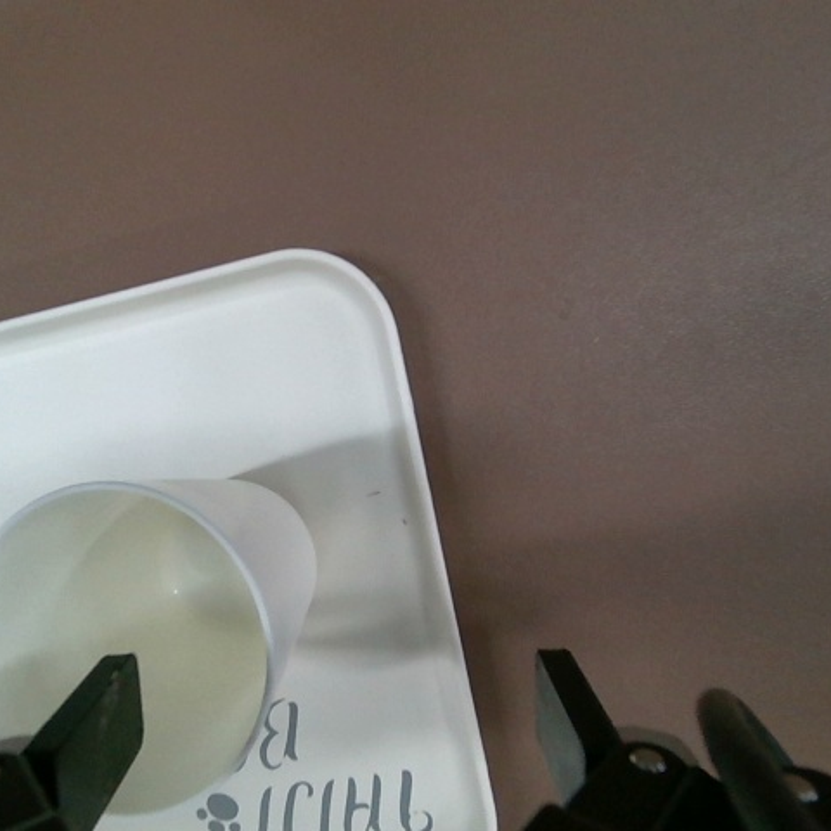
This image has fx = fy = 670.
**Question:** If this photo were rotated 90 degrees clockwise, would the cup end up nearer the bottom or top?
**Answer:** Top

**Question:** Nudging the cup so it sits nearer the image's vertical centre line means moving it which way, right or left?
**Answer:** Right

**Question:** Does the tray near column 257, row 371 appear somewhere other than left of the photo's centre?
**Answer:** No

